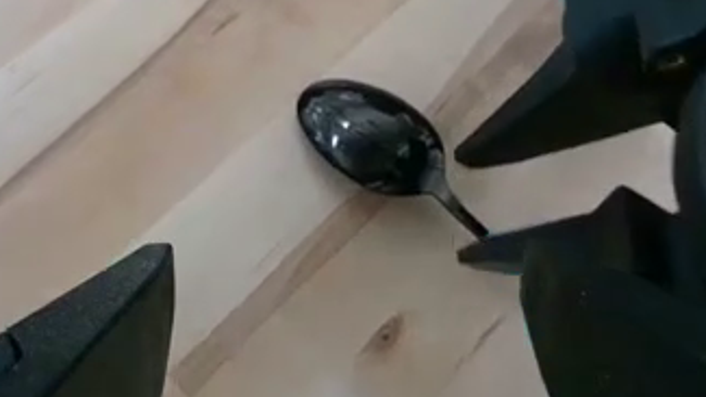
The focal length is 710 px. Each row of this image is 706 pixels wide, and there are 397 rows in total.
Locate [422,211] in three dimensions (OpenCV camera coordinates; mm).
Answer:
(27, 5, 291)

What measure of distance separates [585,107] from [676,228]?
0.058 metres

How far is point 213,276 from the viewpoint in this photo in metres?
0.263

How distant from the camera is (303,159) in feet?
0.931

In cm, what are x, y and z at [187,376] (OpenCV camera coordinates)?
(-6.0, 6.3, 25.2)

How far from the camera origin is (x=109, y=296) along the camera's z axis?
0.084 metres

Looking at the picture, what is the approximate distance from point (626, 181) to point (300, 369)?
0.540 ft

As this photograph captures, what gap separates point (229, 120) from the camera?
0.280 metres

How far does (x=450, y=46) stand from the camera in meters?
0.315

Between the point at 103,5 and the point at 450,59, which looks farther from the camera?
the point at 450,59

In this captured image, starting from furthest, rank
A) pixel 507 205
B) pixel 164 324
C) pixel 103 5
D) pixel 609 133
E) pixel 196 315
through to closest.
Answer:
1. pixel 507 205
2. pixel 103 5
3. pixel 196 315
4. pixel 609 133
5. pixel 164 324

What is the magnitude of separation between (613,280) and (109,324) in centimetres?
6.2

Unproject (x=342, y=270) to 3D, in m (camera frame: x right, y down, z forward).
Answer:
(-0.005, 0.027, 0.276)

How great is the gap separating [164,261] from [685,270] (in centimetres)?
12.6

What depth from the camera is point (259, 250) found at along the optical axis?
0.270 m

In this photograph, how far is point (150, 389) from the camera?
0.093 m

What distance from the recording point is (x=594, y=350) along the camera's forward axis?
0.091 metres

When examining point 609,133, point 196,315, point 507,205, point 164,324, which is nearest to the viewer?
point 164,324

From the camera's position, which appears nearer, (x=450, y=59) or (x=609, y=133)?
(x=609, y=133)

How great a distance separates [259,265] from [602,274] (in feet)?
0.613

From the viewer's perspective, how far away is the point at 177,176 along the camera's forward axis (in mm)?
269

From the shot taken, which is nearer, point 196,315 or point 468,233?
point 196,315

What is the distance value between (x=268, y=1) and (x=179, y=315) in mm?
138
